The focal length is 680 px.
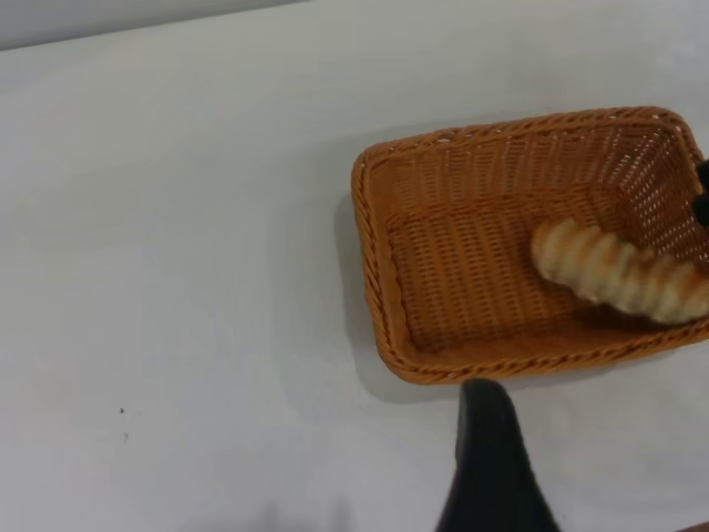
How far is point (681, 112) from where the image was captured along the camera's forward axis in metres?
0.699

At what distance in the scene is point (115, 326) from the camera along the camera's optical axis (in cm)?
58.3

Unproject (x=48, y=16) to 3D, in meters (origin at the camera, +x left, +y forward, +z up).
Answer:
(0.306, 0.669, 0.252)

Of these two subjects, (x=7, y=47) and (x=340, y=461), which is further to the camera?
(x=7, y=47)

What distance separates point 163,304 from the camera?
1.944ft

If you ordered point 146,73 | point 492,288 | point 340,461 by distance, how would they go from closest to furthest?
point 340,461, point 492,288, point 146,73

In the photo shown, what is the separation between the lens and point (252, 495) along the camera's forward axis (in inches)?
21.46

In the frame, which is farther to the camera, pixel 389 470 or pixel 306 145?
pixel 306 145

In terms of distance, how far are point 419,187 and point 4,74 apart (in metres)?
0.414

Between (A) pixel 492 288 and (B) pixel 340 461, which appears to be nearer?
(B) pixel 340 461

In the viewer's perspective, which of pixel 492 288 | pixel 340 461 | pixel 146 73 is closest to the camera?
pixel 340 461

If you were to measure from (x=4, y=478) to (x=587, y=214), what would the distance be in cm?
54.8

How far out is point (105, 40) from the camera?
0.679m

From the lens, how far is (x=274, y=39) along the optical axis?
2.276ft

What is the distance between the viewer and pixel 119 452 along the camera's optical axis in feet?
1.801

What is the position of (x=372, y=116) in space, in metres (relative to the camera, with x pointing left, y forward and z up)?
(-0.011, 0.672, 0.156)

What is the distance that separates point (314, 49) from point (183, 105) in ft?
0.473

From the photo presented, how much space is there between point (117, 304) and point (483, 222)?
1.098 feet

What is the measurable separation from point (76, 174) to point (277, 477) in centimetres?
33.0

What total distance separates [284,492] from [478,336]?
20.9 centimetres

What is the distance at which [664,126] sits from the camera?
0.593 metres

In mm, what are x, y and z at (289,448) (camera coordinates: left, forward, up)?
(59, 559, -143)

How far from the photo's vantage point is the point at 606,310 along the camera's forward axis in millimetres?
608
